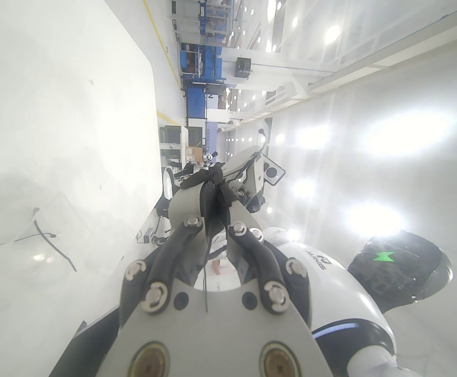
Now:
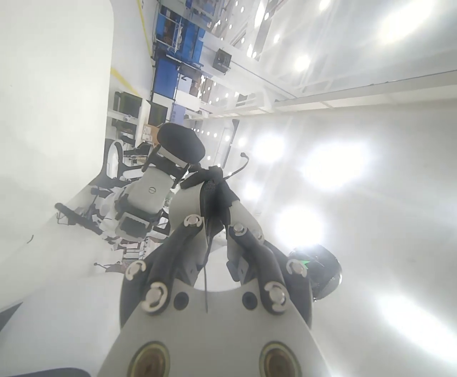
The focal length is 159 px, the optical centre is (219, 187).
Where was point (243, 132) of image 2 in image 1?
[279, 128]
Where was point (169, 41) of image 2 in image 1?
[193, 70]
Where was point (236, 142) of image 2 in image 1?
[273, 141]
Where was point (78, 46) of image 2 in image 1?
[135, 102]
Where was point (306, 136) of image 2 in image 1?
[359, 110]
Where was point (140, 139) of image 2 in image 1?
[185, 161]
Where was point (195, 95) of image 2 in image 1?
[224, 108]
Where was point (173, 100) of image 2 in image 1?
[205, 119]
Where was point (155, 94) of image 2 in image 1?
[189, 119]
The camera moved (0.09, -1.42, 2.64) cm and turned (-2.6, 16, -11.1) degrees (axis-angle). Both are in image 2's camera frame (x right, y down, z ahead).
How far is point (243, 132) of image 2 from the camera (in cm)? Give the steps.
Match in image 1: (279, 128)
Lens distortion: small
With the camera's turn undone = (279, 128) rotated by (2.6, -16, 11.1) degrees = (243, 132)
Disparity in x = 243 - 243 = 0 px, too small to triangulate
Depth by eye ≈ 618.8 cm
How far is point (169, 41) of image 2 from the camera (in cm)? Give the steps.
Match in image 1: (193, 70)
Lens distortion: small
With the camera's turn undone = (193, 70) rotated by (2.6, -16, 11.1) degrees = (170, 42)
Disparity in x = 170 - 169 = 1 px, too small to triangulate
Depth by eye ≈ 425.0 cm
